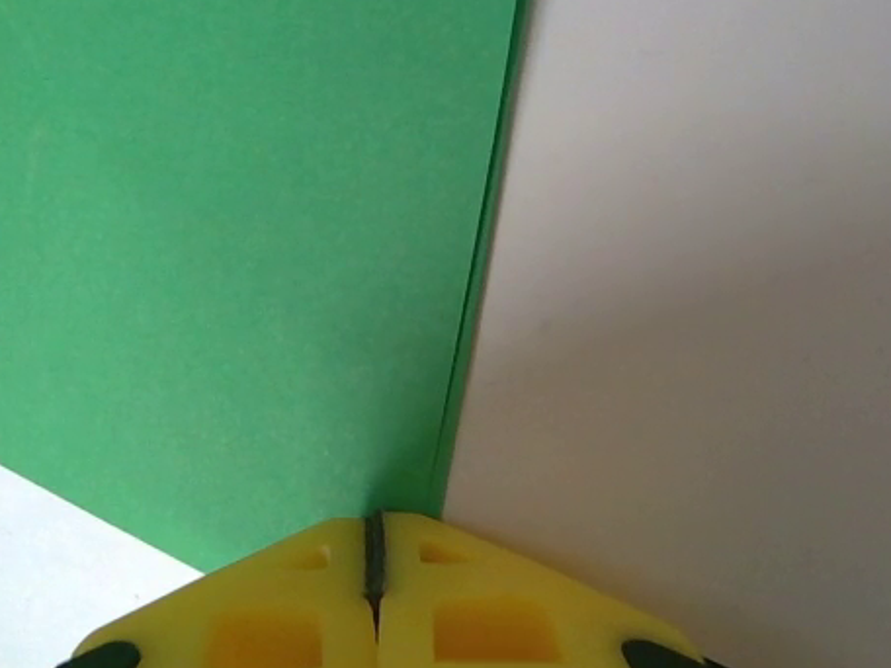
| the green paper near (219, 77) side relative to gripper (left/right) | Left. |
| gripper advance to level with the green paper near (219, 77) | 1 inch. |
